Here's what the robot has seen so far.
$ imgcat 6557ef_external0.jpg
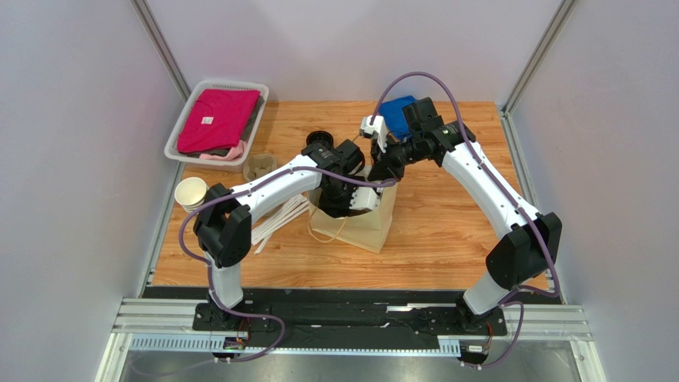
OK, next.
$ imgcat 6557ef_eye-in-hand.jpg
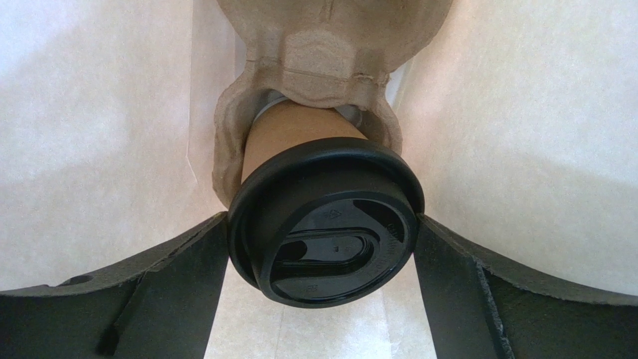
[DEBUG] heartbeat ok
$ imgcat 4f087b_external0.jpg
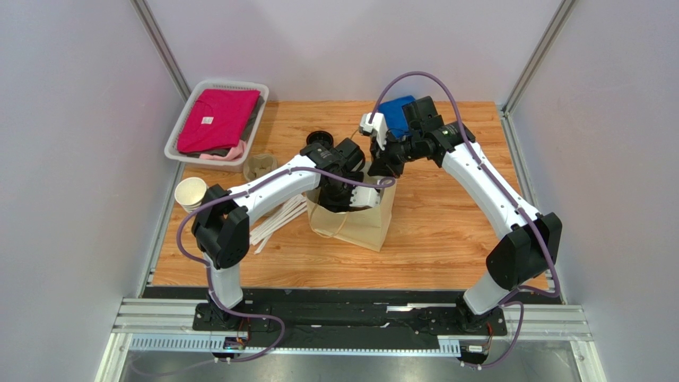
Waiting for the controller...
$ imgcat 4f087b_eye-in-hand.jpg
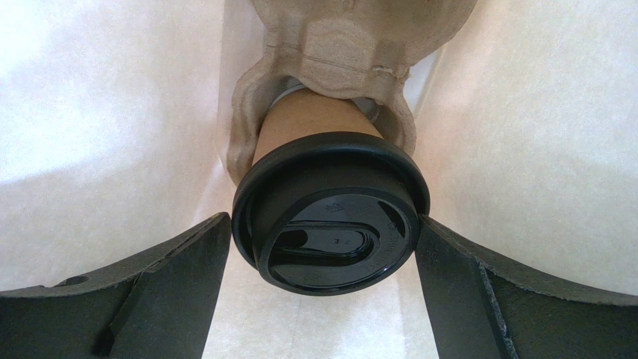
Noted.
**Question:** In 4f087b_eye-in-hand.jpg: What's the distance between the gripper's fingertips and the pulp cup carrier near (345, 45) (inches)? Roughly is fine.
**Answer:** 3 inches

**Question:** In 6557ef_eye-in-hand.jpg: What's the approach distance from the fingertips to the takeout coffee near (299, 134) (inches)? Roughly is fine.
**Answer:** 1 inch

